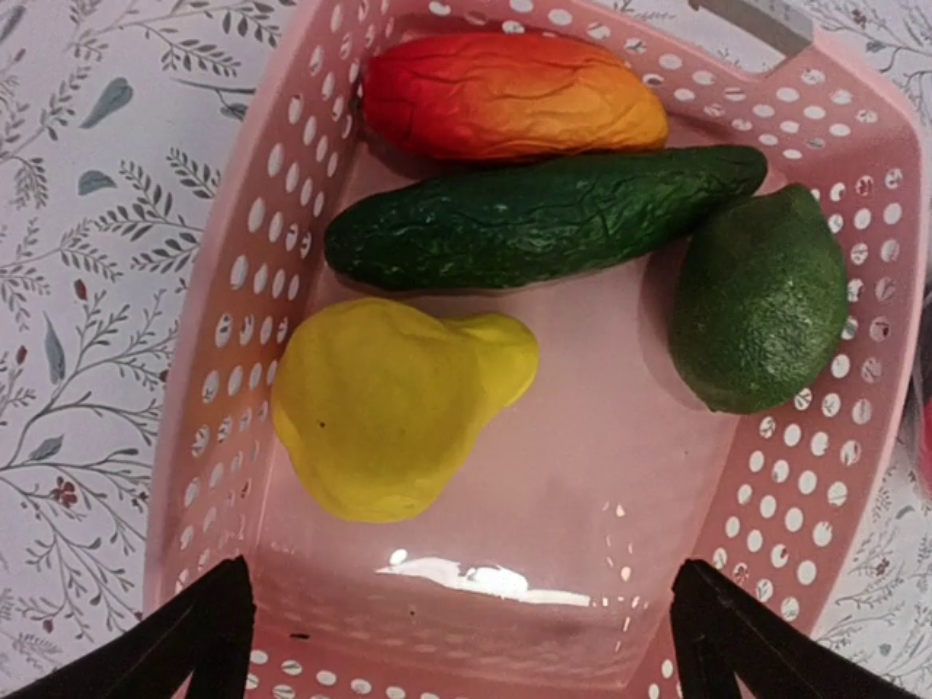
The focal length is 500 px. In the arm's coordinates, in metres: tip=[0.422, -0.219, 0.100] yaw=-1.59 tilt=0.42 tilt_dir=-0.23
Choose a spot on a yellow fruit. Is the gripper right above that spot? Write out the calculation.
Yellow fruit: at (386, 392)
Spot straight below the gripper: (440, 469)
Offset right in the picture ≈ -0.016 m
Offset up in the picture ≈ 0.039 m
Picture right, in the arm's axes = (cos(yaw), sin(yaw)) = (cos(-1.59), sin(-1.59)) = (-0.019, -1.000)
Picture up, in the arm's axes = (-sin(yaw), cos(yaw)) = (1.000, -0.019)
Move = offset right × picture right + offset up × picture up = -0.016 × (-0.019, -1.000) + 0.039 × (1.000, -0.019) = (0.039, 0.015) m
Goal = tip + move = (0.422, -0.219) + (0.039, 0.015) = (0.461, -0.204) m
Distance to move = √(0.039² + 0.015²) = 0.042 m
Lined up (within 0.02 m)? 0.042 ≥ 0.02, so no
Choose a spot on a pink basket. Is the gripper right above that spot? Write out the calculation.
Pink basket: at (526, 589)
Spot straight below the gripper: (440, 469)
Offset right in the picture ≈ 0.036 m
Offset up in the picture ≈ -0.056 m
Picture right, in the arm's axes = (cos(yaw), sin(yaw)) = (cos(-1.59), sin(-1.59)) = (-0.019, -1.000)
Picture up, in the arm's axes = (-sin(yaw), cos(yaw)) = (1.000, -0.019)
Move = offset right × picture right + offset up × picture up = 0.036 × (-0.019, -1.000) + (-0.056) × (1.000, -0.019) = (-0.057, -0.035) m
Goal = tip + move = (0.422, -0.219) + (-0.057, -0.035) = (0.365, -0.254) m
Distance to move = √((-0.057)² + (-0.035)²) = 0.067 m
Lined up (within 0.02 m)? 0.067 ≥ 0.02, so no
